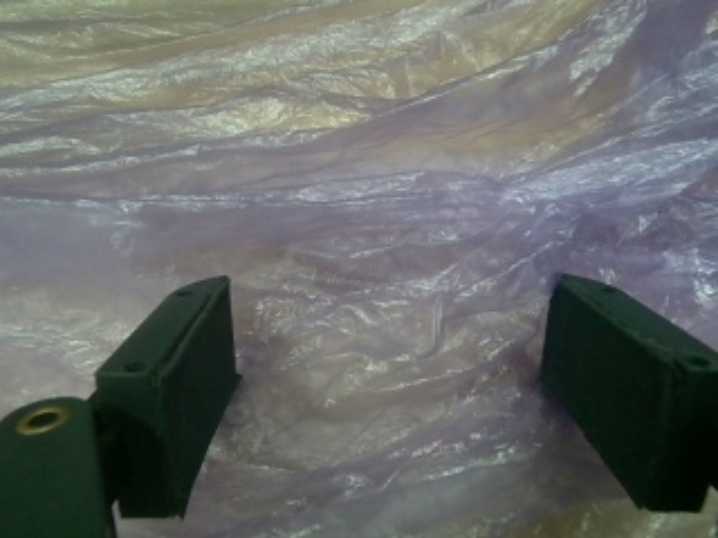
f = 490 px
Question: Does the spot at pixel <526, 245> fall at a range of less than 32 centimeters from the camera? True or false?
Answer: true

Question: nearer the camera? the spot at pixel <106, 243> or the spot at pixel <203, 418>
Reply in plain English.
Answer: Looking at the spot at pixel <106, 243> and the spot at pixel <203, 418>, what sits nearer the lens is the spot at pixel <203, 418>.

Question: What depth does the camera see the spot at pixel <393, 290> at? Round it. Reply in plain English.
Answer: Relative to the camera, the spot at pixel <393, 290> sits at a depth of 13 centimeters.

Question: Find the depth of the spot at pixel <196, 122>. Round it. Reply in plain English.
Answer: Measured from the camera, the spot at pixel <196, 122> is 15 centimeters away.

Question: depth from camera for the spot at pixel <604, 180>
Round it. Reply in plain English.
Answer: Relative to the camera, the spot at pixel <604, 180> sits at a depth of 15 centimeters.

